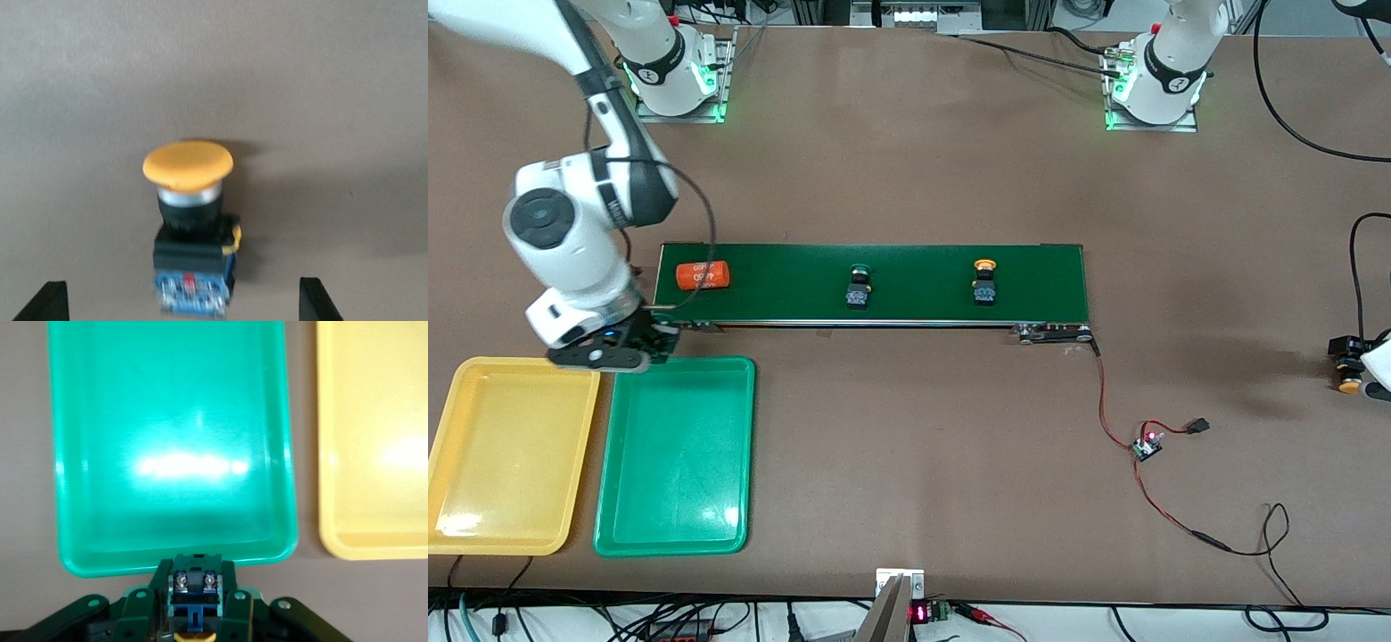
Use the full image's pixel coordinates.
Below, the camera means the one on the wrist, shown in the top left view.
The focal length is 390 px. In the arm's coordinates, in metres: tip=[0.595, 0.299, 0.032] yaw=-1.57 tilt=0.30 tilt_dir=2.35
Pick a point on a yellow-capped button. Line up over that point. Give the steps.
Yellow-capped button: at (190, 227)
Going straight down, the gripper lands at: (193, 270)
Offset right in the picture ~ -0.001 m
Offset up in the picture ~ 0.021 m
Picture right, in the arm's axes = (cos(yaw), sin(yaw)) = (cos(-1.57), sin(-1.57)) = (0.001, -1.000)
Picture up, in the arm's axes = (-sin(yaw), cos(yaw)) = (1.000, 0.001)
Move = offset right * picture right + offset up * picture up = -0.001 * (0.001, -1.000) + 0.021 * (1.000, 0.001) = (0.021, 0.001) m
New position = tip + move = (0.595, 0.299) + (0.021, 0.001) = (0.616, 0.300) m
Distance to move = sqrt(0.021**2 + 0.001**2) = 0.021 m
Lined up already (within 0.02 m)? 0.021 >= 0.02, so no
